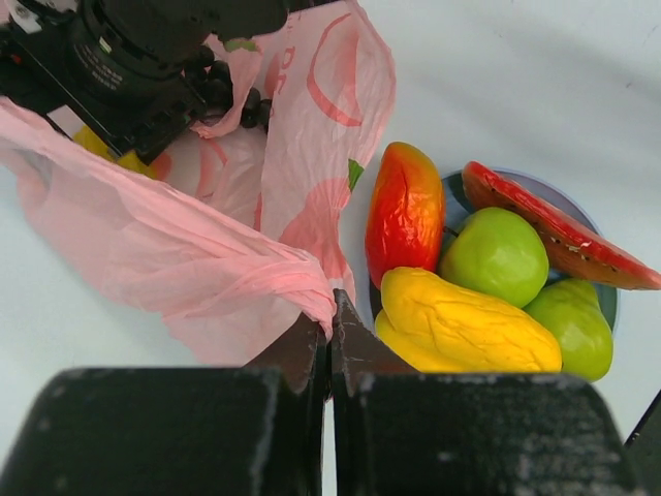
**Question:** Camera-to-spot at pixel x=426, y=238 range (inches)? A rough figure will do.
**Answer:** 11

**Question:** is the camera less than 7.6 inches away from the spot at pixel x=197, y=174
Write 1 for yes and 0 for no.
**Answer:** 0

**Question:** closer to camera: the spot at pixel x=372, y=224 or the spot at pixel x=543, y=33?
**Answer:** spot at pixel x=372, y=224

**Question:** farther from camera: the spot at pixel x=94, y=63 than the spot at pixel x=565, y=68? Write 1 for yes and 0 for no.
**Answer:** 0

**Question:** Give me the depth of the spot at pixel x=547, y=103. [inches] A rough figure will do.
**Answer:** 14

